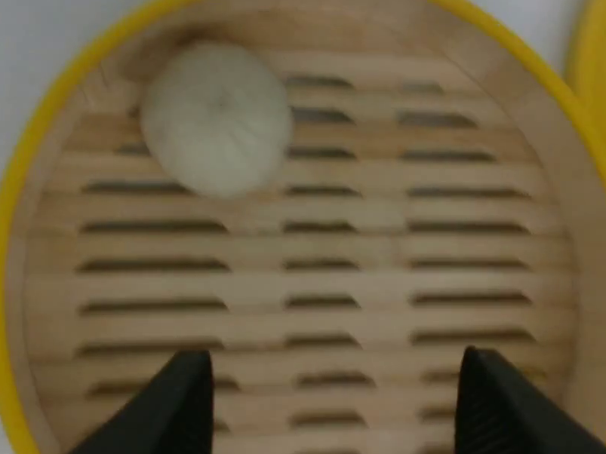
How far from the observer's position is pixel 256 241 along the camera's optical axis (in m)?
0.255

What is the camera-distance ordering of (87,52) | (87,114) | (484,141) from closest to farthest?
1. (87,52)
2. (87,114)
3. (484,141)

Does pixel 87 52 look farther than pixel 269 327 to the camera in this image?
No

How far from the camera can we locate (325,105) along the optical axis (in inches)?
10.52

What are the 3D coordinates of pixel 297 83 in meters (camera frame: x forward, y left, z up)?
(0.267, 0.002, 0.057)

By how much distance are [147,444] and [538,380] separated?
218 mm

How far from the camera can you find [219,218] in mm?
253

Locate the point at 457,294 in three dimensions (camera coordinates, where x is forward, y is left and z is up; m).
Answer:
(0.268, -0.061, -0.027)

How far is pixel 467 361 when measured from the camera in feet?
0.370

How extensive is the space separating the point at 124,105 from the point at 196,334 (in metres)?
0.087

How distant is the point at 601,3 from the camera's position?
31.2 cm

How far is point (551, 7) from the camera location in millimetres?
327

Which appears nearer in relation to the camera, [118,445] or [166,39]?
[118,445]

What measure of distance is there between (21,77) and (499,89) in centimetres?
19.0

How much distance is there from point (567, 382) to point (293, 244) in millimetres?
121

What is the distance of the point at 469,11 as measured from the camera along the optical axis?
0.246m

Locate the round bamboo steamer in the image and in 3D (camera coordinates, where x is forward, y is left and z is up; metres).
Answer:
(1, 256), at (0.202, 0.089, -0.009)

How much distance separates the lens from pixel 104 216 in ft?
0.801
